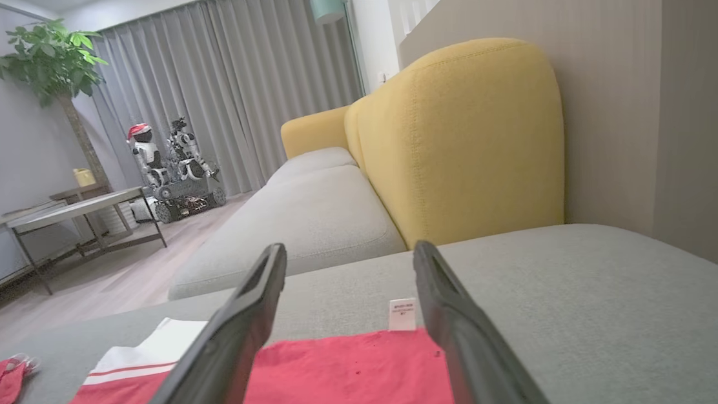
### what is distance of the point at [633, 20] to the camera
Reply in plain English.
In this image, the depth of the point at [633, 20] is roughly 0.46 metres.

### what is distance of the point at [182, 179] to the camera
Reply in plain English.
In this image, the depth of the point at [182, 179] is roughly 3.25 metres.

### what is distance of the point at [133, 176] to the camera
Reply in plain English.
In this image, the depth of the point at [133, 176] is roughly 3.66 metres.

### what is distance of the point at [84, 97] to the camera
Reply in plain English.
In this image, the depth of the point at [84, 97] is roughly 3.27 metres.

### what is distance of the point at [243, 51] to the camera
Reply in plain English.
In this image, the depth of the point at [243, 51] is roughly 3.52 metres.

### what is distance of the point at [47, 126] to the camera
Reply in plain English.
In this image, the depth of the point at [47, 126] is roughly 2.77 metres.

